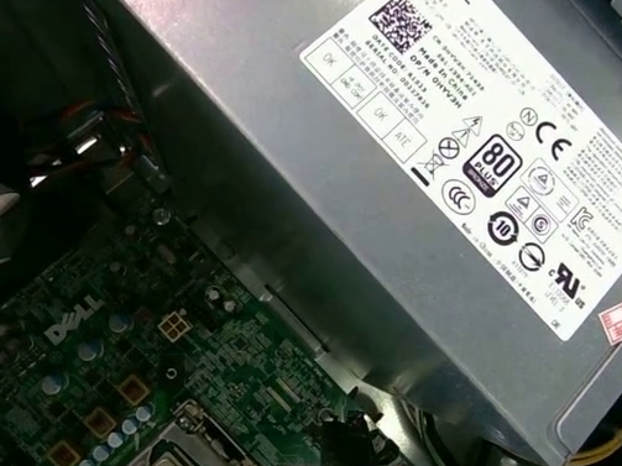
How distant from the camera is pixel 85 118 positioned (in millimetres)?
185

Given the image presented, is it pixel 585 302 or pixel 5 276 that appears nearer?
pixel 585 302

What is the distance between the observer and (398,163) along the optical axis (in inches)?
3.80

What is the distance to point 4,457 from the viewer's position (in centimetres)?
19.8

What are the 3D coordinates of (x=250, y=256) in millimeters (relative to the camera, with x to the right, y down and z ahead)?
(-25, 10, 205)

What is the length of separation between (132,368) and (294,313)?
7.6 cm

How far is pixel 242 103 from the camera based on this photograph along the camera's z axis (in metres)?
0.09

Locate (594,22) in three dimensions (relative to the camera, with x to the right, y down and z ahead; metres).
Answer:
(0.064, -0.047, 0.109)

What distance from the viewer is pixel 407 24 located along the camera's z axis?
102 millimetres

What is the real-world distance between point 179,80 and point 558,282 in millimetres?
87

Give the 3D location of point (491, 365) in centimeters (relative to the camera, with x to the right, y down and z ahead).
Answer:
(3.5, 2.6, 9.3)

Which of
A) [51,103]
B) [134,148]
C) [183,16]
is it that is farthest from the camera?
[134,148]

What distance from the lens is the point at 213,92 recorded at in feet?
0.30

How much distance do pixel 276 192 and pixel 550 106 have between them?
2.43 inches

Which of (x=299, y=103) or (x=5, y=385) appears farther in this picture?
(x=5, y=385)

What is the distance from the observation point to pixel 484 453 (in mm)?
243

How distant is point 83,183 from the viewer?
0.621 feet

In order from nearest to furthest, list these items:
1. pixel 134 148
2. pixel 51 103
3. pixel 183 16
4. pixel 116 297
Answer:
pixel 183 16, pixel 51 103, pixel 134 148, pixel 116 297

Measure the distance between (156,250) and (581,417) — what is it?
18.1cm

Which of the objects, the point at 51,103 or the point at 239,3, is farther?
the point at 51,103

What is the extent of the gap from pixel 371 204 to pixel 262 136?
0.02m

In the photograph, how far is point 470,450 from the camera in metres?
0.24

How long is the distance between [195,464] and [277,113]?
0.565 feet
